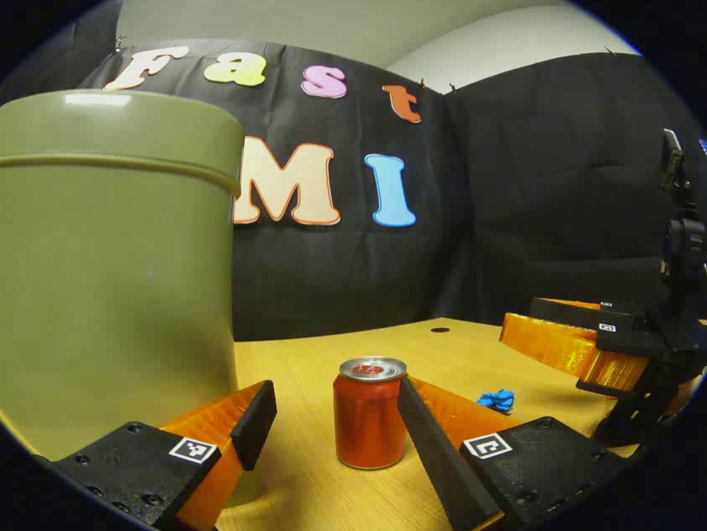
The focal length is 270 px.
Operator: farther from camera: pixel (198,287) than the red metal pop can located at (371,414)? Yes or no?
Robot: no
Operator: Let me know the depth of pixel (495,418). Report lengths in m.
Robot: 0.082 m
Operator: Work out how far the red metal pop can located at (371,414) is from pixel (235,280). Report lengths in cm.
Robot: 54.5 cm
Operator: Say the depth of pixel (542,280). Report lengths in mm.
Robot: 722 mm
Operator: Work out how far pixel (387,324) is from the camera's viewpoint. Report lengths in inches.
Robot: 31.8 in
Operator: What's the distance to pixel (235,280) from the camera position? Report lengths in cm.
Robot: 61.2 cm
